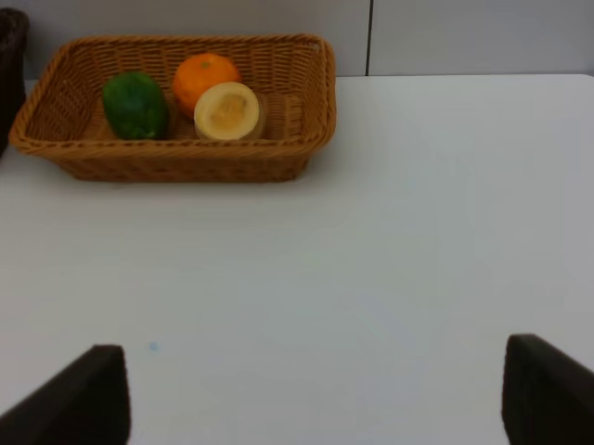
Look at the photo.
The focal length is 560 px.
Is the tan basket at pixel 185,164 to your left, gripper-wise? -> Yes
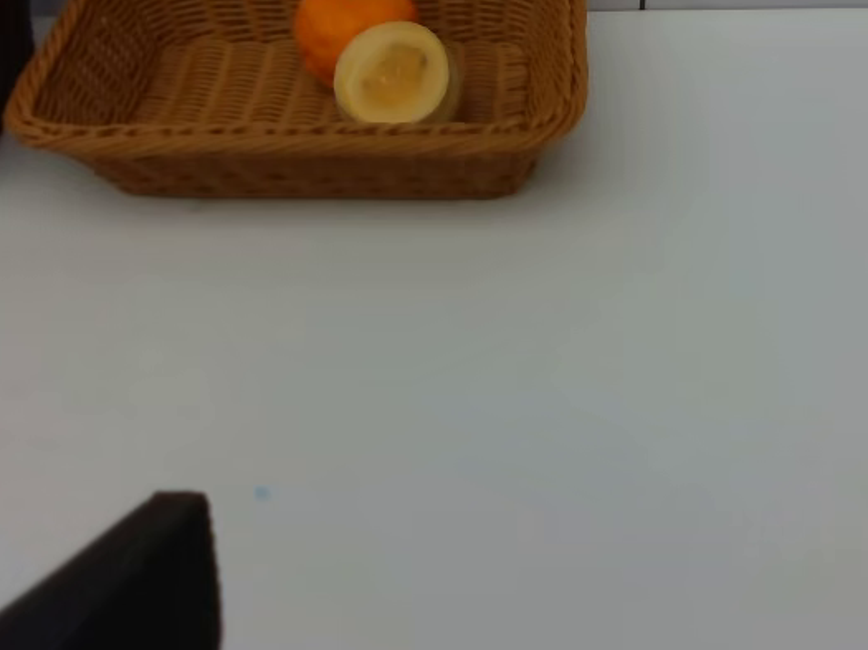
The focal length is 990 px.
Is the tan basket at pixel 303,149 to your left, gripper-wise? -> Yes
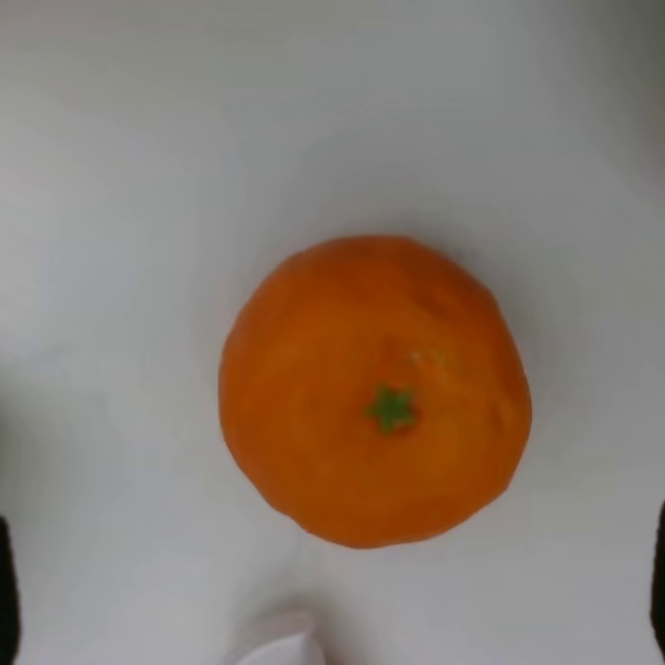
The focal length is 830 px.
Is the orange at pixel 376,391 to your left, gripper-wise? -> No
